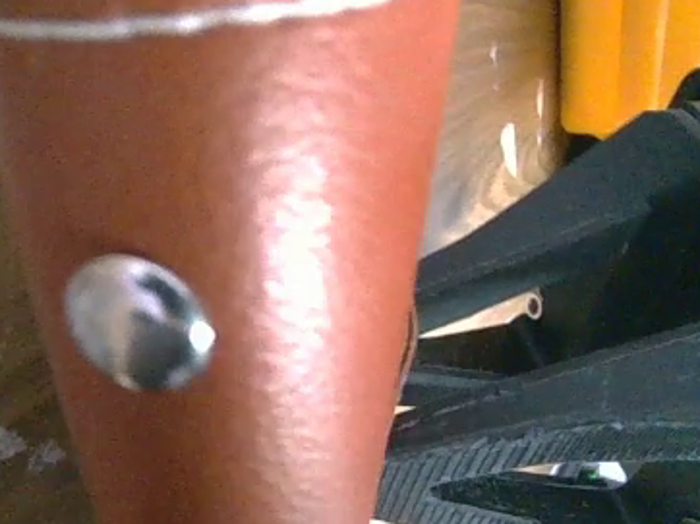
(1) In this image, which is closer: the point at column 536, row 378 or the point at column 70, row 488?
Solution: the point at column 70, row 488
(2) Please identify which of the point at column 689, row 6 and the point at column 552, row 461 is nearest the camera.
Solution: the point at column 552, row 461
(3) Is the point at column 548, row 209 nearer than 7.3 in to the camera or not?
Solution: yes
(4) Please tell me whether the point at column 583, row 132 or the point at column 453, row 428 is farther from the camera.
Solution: the point at column 583, row 132
